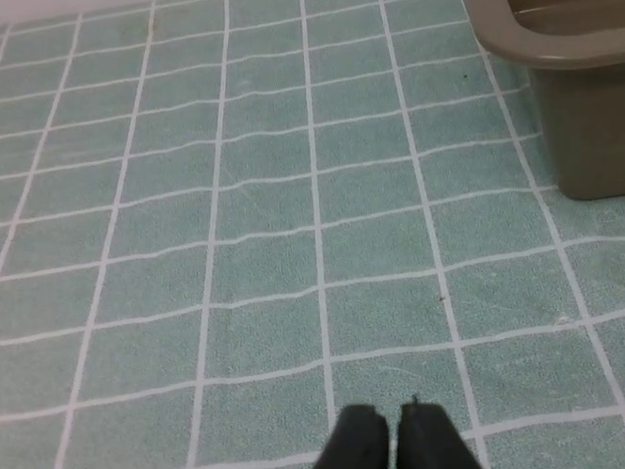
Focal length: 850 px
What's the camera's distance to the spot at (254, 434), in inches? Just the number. 11.4
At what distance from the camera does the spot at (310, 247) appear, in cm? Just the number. 35.9
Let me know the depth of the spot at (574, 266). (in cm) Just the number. 32.2
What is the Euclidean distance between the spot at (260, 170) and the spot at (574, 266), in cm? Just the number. 15.8
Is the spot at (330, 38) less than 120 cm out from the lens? Yes
